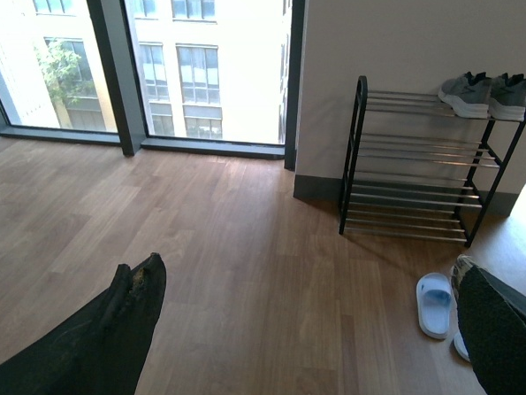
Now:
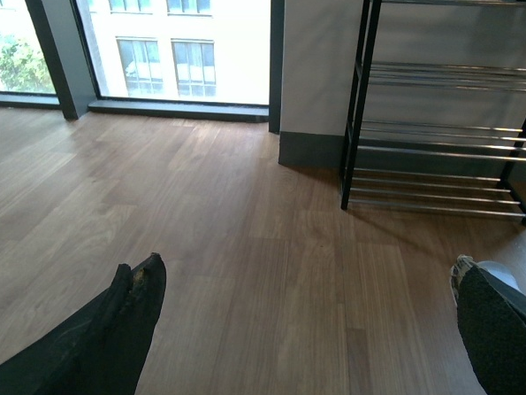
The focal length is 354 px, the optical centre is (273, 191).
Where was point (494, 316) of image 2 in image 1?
on the gripper
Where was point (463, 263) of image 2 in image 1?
on the gripper
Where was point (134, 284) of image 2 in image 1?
on the gripper
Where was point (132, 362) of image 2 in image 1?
on the gripper
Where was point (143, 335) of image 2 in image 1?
on the gripper
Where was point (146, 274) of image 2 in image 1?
on the gripper
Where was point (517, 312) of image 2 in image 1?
on the gripper
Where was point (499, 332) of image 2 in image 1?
on the gripper
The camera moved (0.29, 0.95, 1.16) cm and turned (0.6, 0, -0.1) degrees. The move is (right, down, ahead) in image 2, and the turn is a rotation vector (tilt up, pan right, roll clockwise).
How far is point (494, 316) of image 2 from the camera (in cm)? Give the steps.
In image 1: it moves with the camera, so can't triangulate
Depth ≈ 8.0 cm
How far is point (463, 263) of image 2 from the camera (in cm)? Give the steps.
In image 1: it moves with the camera, so can't triangulate
Depth ≈ 9.4 cm
